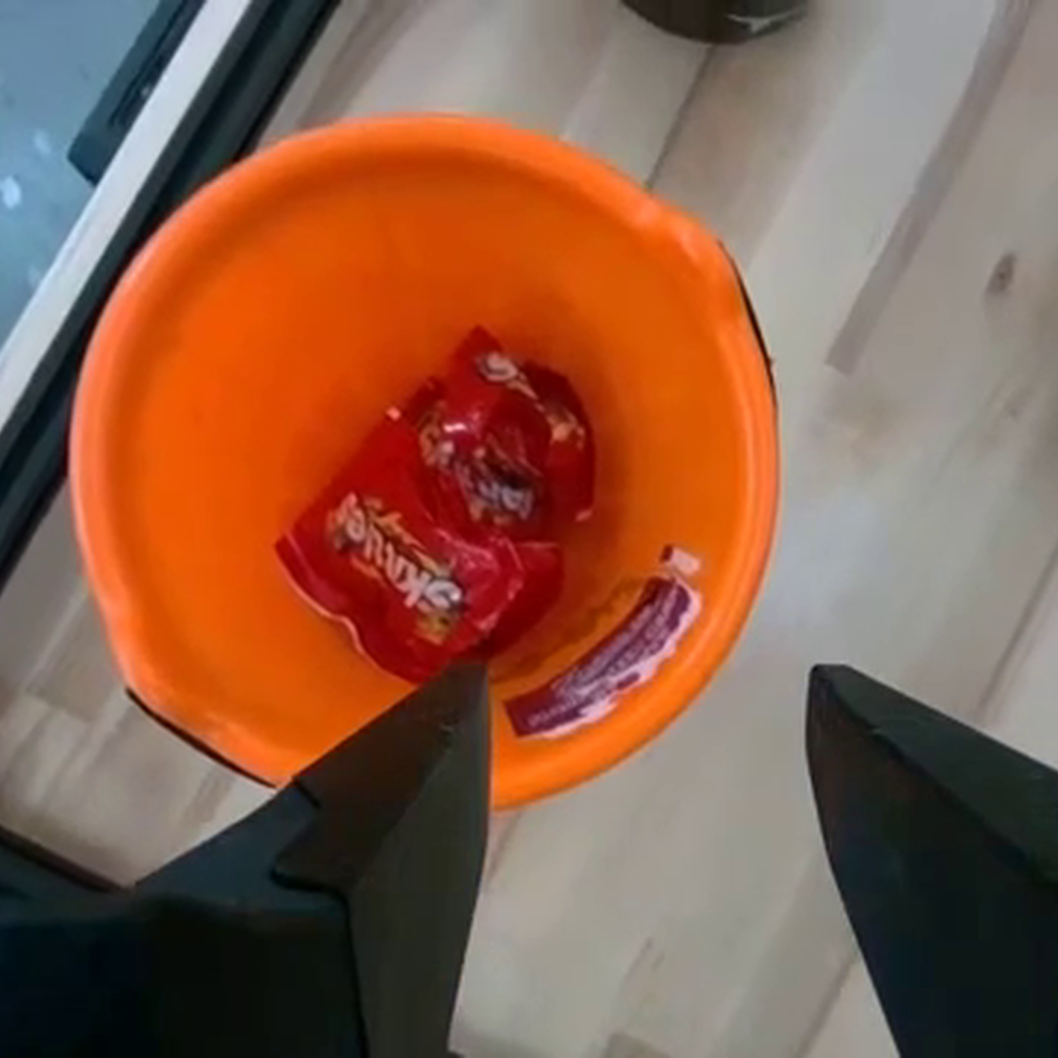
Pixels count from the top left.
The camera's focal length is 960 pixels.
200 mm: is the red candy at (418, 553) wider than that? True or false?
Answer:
false
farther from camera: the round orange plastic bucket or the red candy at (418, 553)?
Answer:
red candy
